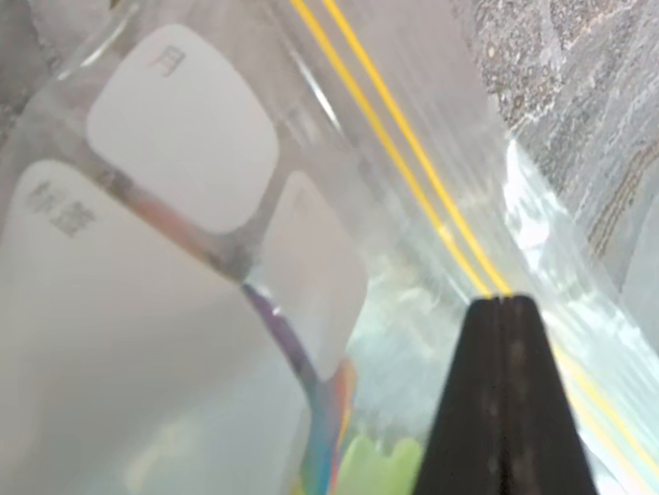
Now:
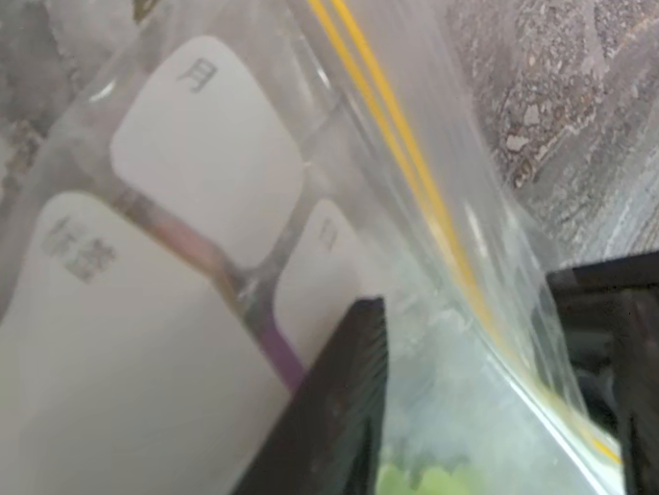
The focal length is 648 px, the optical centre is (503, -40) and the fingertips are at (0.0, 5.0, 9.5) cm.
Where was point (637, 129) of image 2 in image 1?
[595, 117]
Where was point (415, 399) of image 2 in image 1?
[385, 373]
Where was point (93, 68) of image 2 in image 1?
[68, 53]
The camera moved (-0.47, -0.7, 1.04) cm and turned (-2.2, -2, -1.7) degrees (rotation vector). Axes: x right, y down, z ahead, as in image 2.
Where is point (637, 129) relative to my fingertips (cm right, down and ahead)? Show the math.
In image 1: (595, 117)
Lens distortion: small
With the camera's turn undone = (595, 117) rotated by (2.2, 2, 1.7) degrees = (613, 95)
Disparity in y = 95 − 129 = -34 px
Pixels from centre = 95 − (-40) = 135 px
Depth = (focal length × move down − pixels from centre × move ahead) ÷ disparity = (648 × (-0.7) − 135 × 1.04) ÷ (-34) = (-453.6 − 140.4) ÷ (-34) = -594 ÷ (-34) = 17.5 cm
Right of the camera ≈ 3.6 cm
Down from the camera ≈ 4.3 cm
From the fingertips = (right, down, depth) − fingertips = (3.6, 4.3, 17.5) − (0.0, 5.0, 9.5) = (3.6, -0.7, 8.0) cm
Between the fingers? no
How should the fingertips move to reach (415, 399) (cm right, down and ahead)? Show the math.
In image 1: (385, 373)
Lens distortion: small
With the camera's turn undone = (385, 373) rotated by (2.2, 2, 1.7) degrees = (399, 333)
Disparity in y = 333 − 399 = -66 px
Pixels from centre = 333 − (-40) = 373 px
Depth = (focal length × move down − pixels from centre × move ahead) ÷ disparity = (648 × (-0.7) − 373 × 1.04) ÷ (-66) = (-453.6 − 387.92) ÷ (-66) = -841.52 ÷ (-66) = 12.8 cm
Right of the camera ≈ -1.7 cm
Down from the camera ≈ 8.1 cm
From the fingertips = (right, down, depth) − fingertips = (-1.7, 8.1, 12.8) − (0.0, 5.0, 9.5) = (-1.7, 3.1, 3.3) cm
Between the fingers? no
